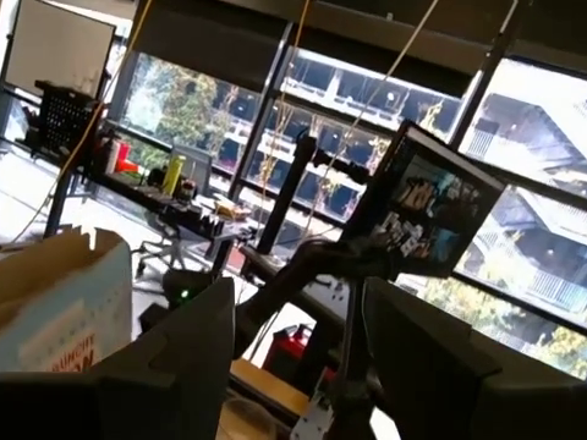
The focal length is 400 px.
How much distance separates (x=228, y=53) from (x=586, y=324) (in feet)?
11.57

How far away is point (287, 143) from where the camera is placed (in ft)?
11.18

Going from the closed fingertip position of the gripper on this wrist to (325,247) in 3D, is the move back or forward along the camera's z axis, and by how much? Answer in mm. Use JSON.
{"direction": "forward", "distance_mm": 513}

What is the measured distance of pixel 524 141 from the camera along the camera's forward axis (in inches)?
119.52

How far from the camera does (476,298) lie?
3.24 m

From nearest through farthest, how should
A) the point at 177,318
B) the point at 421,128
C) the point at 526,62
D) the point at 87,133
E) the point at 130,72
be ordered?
the point at 177,318, the point at 421,128, the point at 87,133, the point at 526,62, the point at 130,72

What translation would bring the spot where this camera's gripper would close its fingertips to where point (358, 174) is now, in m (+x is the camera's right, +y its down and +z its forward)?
(0.191, -0.157, 1.095)

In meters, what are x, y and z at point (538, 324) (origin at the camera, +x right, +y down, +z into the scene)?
(1.865, 0.801, 3.152)

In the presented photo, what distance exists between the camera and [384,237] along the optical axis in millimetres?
1011

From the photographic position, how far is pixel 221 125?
11.399ft

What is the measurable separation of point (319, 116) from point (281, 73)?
19.28 inches

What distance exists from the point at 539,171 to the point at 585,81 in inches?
26.00

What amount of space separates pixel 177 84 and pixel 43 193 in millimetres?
1573

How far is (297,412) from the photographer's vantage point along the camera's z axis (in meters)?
0.80

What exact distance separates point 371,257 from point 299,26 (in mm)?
3106

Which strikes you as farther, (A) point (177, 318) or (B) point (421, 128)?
(B) point (421, 128)

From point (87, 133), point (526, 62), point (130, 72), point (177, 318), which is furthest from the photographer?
point (130, 72)

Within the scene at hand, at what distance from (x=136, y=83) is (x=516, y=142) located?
3248mm

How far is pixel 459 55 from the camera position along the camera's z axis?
3.01 m

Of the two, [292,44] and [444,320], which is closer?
[444,320]

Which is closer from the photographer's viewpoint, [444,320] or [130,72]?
[444,320]

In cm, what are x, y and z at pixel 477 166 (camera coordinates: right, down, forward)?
(51.7, -15.0, 116.2)

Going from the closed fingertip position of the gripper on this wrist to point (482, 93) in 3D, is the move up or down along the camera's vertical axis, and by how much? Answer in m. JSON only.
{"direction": "up", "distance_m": 0.947}

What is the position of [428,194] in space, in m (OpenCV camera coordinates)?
(0.348, -0.065, 1.059)

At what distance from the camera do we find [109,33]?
10.299 feet

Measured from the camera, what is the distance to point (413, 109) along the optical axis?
3.21 metres

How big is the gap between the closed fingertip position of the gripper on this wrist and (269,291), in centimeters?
51.6
